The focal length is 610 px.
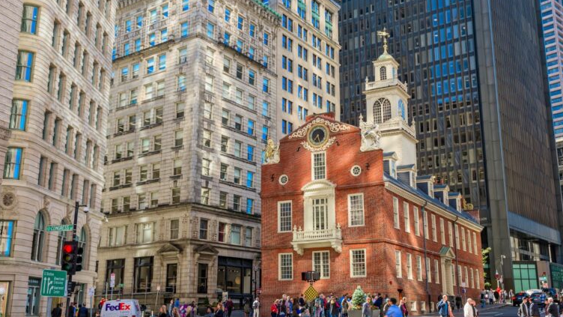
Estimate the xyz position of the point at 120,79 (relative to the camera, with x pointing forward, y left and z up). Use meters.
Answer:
(74.70, 19.58, 9.66)

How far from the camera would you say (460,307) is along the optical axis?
58126mm

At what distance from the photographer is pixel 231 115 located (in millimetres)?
70414

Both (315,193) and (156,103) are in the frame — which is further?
(156,103)

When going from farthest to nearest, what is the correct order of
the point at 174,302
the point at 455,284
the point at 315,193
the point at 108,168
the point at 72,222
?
the point at 108,168 → the point at 455,284 → the point at 315,193 → the point at 72,222 → the point at 174,302

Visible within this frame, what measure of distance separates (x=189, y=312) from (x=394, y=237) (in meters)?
21.5

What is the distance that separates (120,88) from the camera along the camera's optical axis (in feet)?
243

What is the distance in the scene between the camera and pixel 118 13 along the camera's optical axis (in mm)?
77106

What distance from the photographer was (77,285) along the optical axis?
148 feet

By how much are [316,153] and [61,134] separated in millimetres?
19897

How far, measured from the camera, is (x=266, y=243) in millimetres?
51396

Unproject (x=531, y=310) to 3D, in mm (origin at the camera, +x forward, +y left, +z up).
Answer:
(29469, -12334, -7488)

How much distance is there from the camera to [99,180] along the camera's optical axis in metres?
48.0

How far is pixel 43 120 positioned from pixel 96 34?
12299 mm

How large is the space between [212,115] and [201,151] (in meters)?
4.47

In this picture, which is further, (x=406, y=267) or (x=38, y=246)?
(x=406, y=267)

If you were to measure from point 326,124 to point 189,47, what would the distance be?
24.7 m

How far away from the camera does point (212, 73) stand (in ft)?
225

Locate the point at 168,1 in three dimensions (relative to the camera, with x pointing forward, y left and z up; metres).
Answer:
(71.94, 13.33, 18.53)

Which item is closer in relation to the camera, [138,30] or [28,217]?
[28,217]

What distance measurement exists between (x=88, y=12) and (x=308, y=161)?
810 inches

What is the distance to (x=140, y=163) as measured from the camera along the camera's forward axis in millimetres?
69937

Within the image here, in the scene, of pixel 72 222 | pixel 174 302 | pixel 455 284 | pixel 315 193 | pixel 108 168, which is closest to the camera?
pixel 174 302
